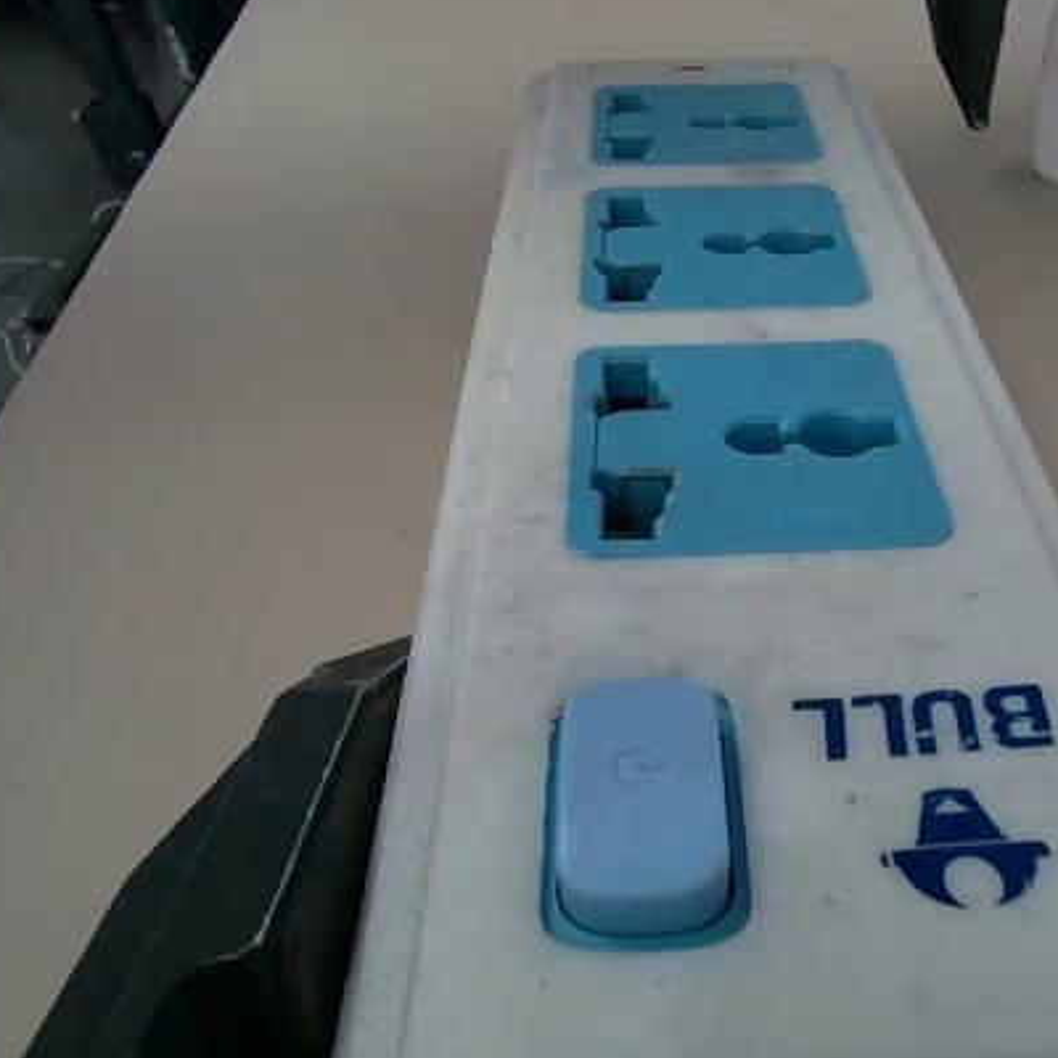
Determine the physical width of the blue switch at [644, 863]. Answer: 11 mm.
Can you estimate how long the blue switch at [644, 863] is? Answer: 16 mm.
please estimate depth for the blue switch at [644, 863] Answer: 61 mm.
